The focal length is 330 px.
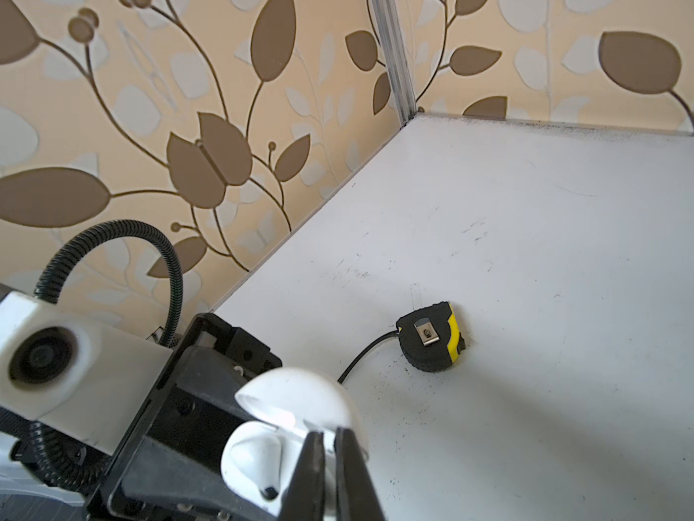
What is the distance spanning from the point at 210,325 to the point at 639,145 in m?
0.62

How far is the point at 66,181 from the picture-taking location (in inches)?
17.95

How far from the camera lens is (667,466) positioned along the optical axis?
0.28m

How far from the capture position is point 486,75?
0.66 metres

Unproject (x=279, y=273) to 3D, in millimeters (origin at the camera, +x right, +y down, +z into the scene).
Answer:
(-125, 23, 605)

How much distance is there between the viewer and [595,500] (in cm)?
28.6

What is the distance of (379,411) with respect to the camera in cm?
38.8

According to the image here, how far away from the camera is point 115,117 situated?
0.47 meters

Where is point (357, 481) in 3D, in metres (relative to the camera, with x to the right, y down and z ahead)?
(0.002, 0.045, 0.072)

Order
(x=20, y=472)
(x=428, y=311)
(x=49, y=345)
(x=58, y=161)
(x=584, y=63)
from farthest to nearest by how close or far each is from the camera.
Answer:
1. (x=584, y=63)
2. (x=58, y=161)
3. (x=428, y=311)
4. (x=20, y=472)
5. (x=49, y=345)

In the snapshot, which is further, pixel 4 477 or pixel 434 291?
pixel 434 291

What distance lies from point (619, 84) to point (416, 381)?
52.6cm

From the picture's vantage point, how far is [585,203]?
47.8cm

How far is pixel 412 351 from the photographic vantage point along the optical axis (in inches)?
15.29

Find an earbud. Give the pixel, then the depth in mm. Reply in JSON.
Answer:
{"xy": [253, 459], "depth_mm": 108}

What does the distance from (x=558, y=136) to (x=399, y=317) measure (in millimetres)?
408

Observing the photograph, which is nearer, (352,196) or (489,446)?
(489,446)

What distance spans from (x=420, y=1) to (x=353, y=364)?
654mm
